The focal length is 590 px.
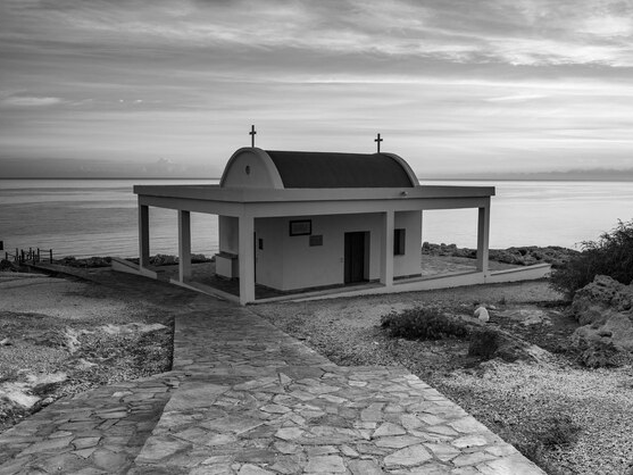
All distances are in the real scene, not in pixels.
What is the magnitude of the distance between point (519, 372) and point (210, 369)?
14.9ft

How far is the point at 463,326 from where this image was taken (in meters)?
11.0

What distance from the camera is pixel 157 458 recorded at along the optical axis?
5553mm

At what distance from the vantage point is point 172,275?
2003 centimetres

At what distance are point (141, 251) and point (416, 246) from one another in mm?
9382

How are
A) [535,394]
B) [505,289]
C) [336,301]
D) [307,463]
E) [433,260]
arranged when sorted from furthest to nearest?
[433,260], [505,289], [336,301], [535,394], [307,463]

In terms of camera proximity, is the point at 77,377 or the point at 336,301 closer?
the point at 77,377

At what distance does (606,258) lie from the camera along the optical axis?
1545 centimetres

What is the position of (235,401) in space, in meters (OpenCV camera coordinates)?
(-0.97, 1.97, 7.12)

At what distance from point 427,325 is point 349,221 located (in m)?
7.35

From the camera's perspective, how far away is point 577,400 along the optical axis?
751 centimetres

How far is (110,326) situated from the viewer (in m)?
11.6

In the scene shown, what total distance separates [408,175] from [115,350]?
39.7 ft

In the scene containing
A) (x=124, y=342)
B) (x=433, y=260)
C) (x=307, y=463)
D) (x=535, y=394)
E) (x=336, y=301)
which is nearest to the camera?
(x=307, y=463)

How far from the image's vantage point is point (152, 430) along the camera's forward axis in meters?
6.48

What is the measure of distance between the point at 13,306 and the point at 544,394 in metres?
12.5

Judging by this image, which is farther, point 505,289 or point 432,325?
point 505,289

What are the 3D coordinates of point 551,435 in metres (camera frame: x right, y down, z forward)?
(2.53, 2.13, 6.36)

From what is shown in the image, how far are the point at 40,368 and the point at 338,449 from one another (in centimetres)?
528

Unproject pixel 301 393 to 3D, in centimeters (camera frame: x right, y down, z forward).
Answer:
(-19, 196, 745)

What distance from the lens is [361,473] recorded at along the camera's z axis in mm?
5322

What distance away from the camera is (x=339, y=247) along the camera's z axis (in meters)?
17.8
